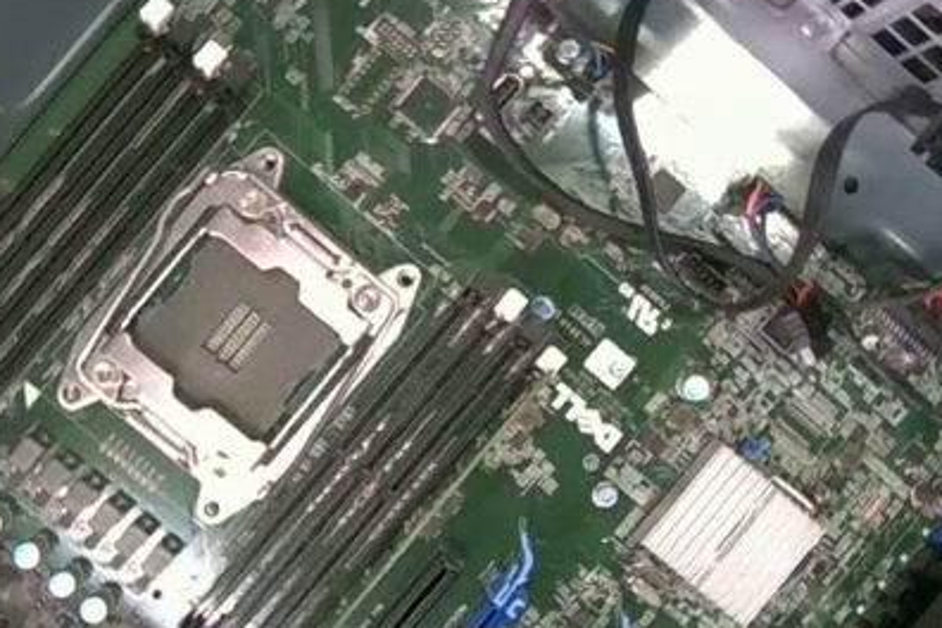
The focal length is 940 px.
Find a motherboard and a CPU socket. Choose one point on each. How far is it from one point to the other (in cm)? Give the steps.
Motherboard: at (258, 396), depth ≈ 29.1 cm
CPU socket: at (241, 329), depth ≈ 29.0 cm
Gap across the image ≈ 2.1 cm
Depth gap = 29.1 − 29.0 = 0.1 cm
Total distance = √(gap across the image² + depth gap²) = √(2.1² + 0.1²) = 2.1 cm
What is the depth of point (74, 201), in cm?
28.7
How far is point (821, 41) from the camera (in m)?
0.32
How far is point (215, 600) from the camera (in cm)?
29.3
